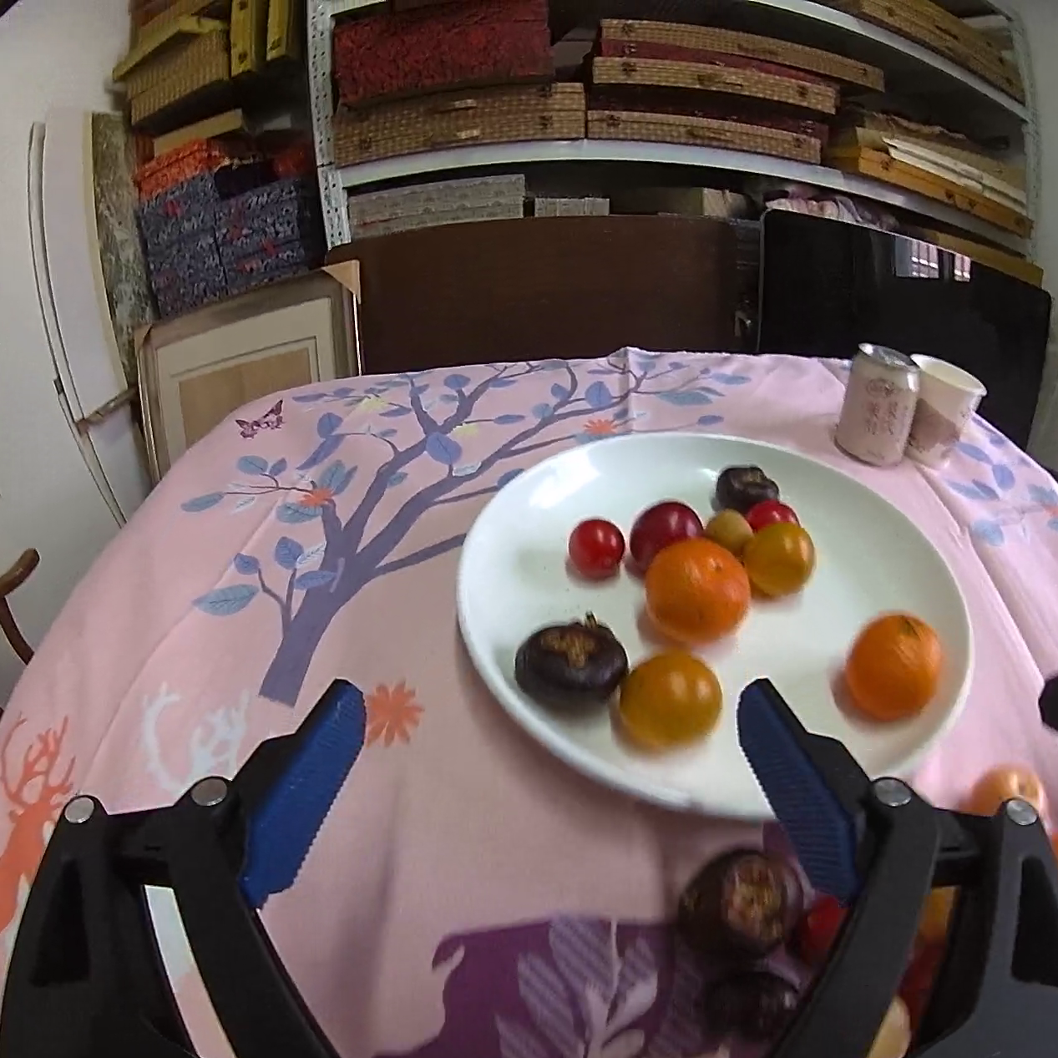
To pick up the dark fruit at pixel column 574, row 665, how wide is it across? Roughly is fine.
4 centimetres
What's the z-distance of the paper cup at pixel column 949, row 393 from the camera? Roughly is fine.
31 centimetres
depth check: the dark fruit at pixel column 574, row 665 vs the white plate at pixel column 875, row 563, which is farther
the white plate
